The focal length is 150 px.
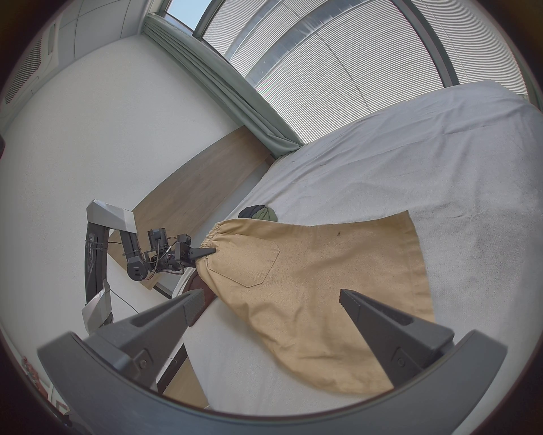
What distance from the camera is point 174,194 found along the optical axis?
0.85 meters

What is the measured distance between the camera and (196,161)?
3.164 feet

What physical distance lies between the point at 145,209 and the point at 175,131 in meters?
0.65

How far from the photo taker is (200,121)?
3.454ft

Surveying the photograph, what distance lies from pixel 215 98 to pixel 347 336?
5.763 feet

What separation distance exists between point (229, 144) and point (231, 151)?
0.08 m

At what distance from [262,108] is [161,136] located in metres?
0.83

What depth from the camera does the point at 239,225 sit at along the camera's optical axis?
369 millimetres

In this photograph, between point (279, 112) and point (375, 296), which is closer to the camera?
point (375, 296)

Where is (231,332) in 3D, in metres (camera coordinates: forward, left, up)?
(0.274, 0.090, -0.259)

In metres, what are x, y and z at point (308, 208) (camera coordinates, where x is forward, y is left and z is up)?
(0.439, -0.115, 0.029)

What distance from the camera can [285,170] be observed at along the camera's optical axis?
92.1 cm

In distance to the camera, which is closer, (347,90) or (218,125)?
(347,90)

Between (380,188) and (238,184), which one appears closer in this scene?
(380,188)

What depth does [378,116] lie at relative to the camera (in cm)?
61.3

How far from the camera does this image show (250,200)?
36.27 inches

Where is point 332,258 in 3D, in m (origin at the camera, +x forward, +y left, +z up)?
(0.242, -0.108, -0.072)

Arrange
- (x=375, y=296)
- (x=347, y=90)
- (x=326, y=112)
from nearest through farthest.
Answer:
1. (x=375, y=296)
2. (x=347, y=90)
3. (x=326, y=112)

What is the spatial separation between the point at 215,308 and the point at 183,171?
90.3 cm

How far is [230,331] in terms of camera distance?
0.912 ft

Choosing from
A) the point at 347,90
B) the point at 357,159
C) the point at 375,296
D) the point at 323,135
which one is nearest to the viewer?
the point at 375,296

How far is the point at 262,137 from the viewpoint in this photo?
121.0 centimetres

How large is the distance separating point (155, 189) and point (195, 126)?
643mm
